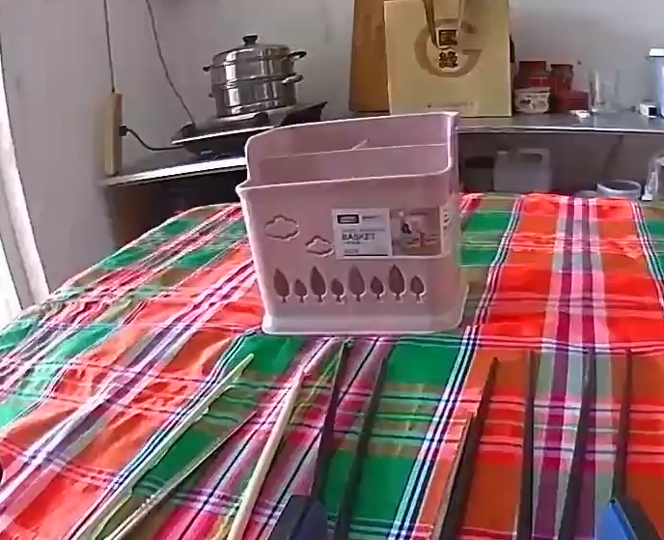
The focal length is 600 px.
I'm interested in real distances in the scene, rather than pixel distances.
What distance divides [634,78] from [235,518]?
1668mm

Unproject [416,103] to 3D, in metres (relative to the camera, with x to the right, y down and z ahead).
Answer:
(0.202, -0.431, 1.486)

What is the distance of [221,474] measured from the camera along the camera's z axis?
0.29 m

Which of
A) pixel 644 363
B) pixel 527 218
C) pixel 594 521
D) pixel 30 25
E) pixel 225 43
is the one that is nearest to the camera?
pixel 594 521

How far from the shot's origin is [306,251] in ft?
1.35

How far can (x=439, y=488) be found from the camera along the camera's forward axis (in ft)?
0.83

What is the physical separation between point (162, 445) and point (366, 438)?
11.8cm

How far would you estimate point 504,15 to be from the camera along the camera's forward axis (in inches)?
52.94

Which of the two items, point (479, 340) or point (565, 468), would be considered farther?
point (479, 340)

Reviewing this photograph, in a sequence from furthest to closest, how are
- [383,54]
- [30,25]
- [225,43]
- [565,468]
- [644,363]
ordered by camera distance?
[225,43] > [383,54] > [30,25] > [644,363] > [565,468]

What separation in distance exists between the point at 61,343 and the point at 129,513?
0.858 feet

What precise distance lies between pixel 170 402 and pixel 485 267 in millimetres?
282

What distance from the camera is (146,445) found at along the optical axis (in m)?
0.33

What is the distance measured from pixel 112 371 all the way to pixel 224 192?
131.8 centimetres

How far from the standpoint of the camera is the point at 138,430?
1.121 ft

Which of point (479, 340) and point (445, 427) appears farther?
point (479, 340)

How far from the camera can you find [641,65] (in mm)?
1470

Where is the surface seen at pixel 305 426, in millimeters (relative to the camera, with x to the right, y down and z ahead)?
(-16, 84, 317)

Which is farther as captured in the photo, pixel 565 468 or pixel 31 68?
pixel 31 68

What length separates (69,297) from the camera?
1.965ft

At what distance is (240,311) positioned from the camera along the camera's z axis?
0.48 metres

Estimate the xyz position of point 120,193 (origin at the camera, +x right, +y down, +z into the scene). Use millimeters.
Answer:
(-642, -241, 1708)

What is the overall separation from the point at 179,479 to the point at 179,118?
5.979 ft
